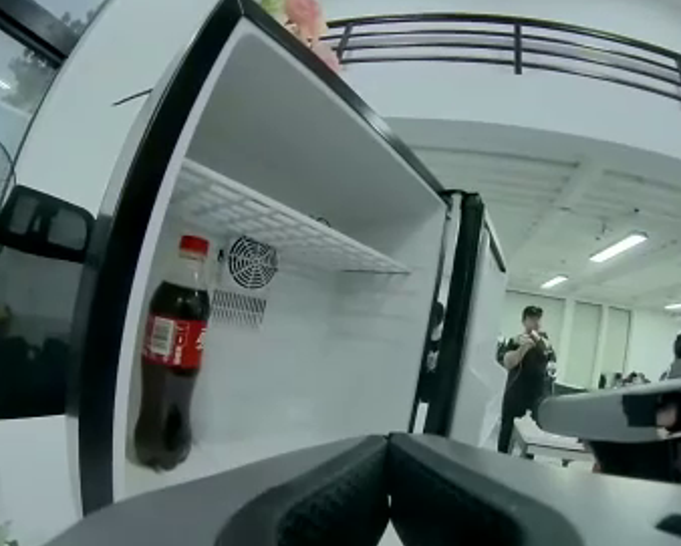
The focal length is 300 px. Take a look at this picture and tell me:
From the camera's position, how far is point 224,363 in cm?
42.7

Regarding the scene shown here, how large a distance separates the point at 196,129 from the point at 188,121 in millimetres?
149

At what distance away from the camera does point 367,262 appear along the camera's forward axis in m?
0.457

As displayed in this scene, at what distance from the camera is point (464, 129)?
1920 millimetres

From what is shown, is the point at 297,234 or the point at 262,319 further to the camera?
the point at 262,319

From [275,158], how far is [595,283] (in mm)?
5618

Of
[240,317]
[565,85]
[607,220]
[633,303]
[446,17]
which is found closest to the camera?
[240,317]

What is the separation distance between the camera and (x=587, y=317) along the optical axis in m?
4.074

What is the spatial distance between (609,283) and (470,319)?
5461mm

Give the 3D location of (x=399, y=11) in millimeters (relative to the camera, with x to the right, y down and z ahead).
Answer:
(482, -2538, 2407)

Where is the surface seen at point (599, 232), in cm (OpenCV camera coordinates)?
(302.4, -52.8, 282.4)

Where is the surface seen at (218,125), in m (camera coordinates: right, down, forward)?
(-0.136, -0.160, 0.314)

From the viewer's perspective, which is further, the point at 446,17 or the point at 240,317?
the point at 446,17

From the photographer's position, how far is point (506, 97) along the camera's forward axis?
171.7cm

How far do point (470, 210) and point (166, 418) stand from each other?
0.487 m

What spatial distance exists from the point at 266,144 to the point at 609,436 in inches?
16.15

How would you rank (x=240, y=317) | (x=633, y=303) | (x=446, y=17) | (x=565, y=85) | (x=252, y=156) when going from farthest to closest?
(x=633, y=303) → (x=446, y=17) → (x=565, y=85) → (x=240, y=317) → (x=252, y=156)

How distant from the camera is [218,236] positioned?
418 millimetres

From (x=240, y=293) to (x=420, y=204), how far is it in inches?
11.92

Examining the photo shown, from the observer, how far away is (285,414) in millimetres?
490

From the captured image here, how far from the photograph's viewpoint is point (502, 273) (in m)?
0.702

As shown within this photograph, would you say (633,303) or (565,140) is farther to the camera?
(633,303)

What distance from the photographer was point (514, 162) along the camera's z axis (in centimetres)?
238.8
